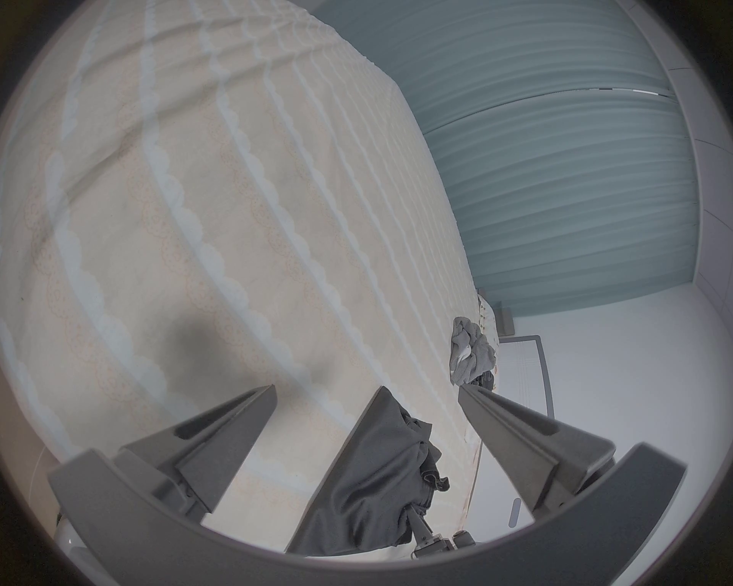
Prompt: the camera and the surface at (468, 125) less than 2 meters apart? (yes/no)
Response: Yes.

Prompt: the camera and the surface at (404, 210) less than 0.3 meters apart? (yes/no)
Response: No.

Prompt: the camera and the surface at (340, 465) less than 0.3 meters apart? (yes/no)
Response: Yes.

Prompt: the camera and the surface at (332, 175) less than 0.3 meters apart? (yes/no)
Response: Yes.

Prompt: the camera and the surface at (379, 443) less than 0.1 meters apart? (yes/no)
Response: No.

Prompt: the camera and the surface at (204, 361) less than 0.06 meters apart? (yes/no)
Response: No.

